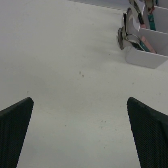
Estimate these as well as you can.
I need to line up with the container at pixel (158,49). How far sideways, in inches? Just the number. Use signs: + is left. -8.1
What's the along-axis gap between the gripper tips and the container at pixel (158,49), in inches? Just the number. 10.6
